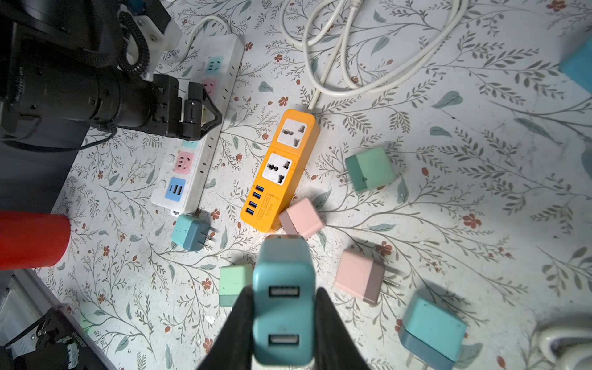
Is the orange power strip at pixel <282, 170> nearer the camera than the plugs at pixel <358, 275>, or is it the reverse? the plugs
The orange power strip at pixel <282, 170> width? 5.6 centimetres
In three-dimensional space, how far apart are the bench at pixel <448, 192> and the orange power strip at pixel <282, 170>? 19.3 centimetres
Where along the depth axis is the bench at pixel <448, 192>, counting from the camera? 23.1 centimetres
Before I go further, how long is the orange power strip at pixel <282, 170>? 15.8 centimetres
